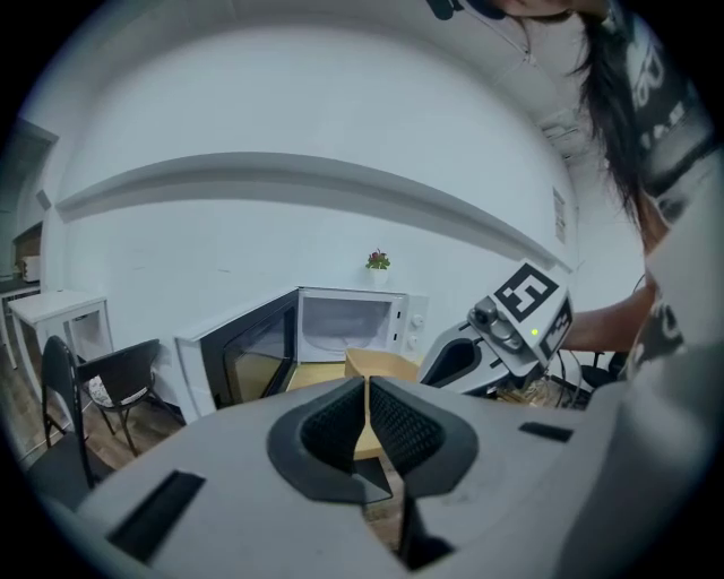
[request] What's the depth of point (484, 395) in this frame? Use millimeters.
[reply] 139 mm
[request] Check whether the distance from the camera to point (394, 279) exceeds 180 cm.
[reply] no
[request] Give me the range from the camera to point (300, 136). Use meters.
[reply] 0.555 m
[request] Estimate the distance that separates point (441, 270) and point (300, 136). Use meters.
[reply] 0.999 m
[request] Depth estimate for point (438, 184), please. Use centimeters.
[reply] 72.8 cm
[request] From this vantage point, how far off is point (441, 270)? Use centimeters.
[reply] 96.6 cm
